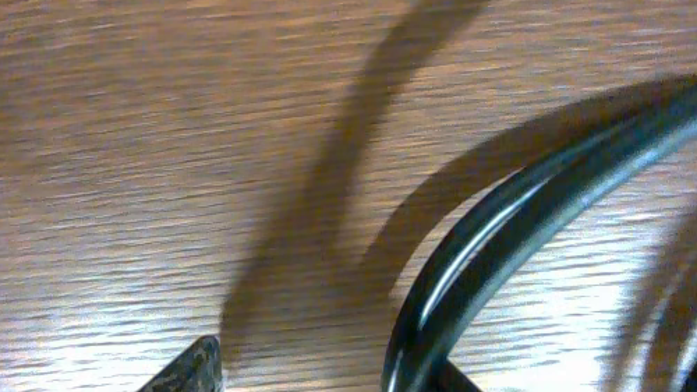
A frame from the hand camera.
From the look of it, the surface at (279, 226) is 0.089 m from the camera.
The camera sees the surface at (28, 267) at a depth of 0.091 m.
From where the picture was taken, the surface at (251, 233) is about 0.090 m away.
Relative to the camera, the surface at (367, 99) sits at a depth of 0.083 m.
The actual distance between the surface at (176, 336) and the surface at (279, 226) is close to 0.034 m.
The surface at (502, 257) sits 0.078 m from the camera.
